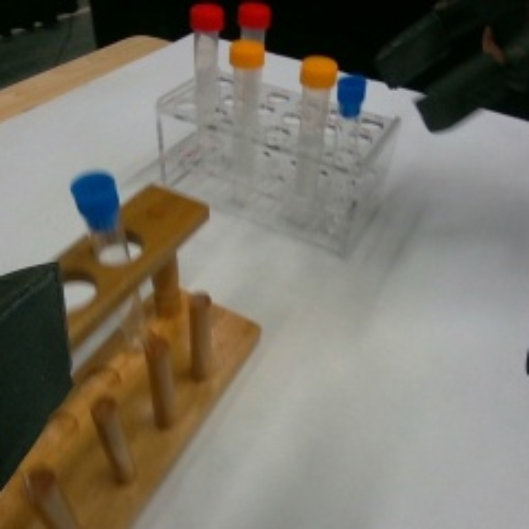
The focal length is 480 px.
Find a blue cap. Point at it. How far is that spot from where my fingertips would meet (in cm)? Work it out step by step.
Where the fingertips would meet: pixel (294, 296), depth ≈ 11.4 cm
Blue cap: pixel (93, 186), depth ≈ 17.5 cm
Forward = object depth - fingertip depth = 17.5 - 11.4 = 6.1 cm
Right of the fingertips ≈ -6.8 cm
Down from the fingertips ≈ -3.6 cm
Total distance = √(forward² + right² + down²) = √(6.1² + (-6.8)² + (-3.6)²) = 9.8 cm
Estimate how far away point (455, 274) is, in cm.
32.7
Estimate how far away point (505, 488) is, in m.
0.222
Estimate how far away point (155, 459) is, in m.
0.209
